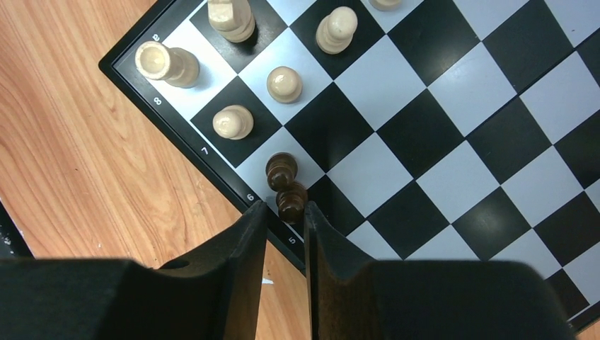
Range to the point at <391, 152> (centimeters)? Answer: 14.9
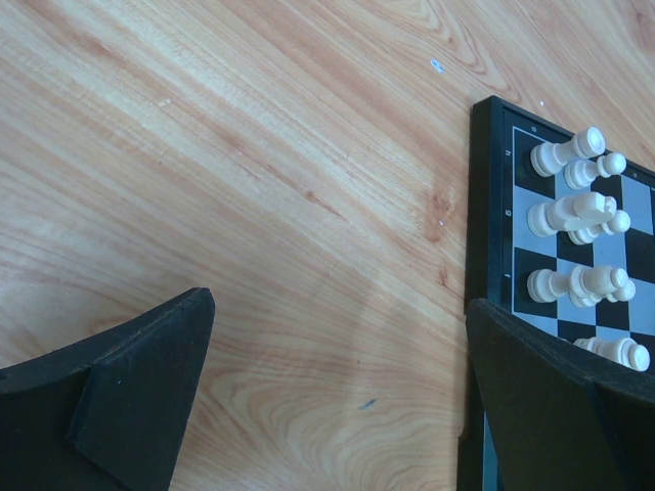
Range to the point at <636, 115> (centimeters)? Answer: 31.1
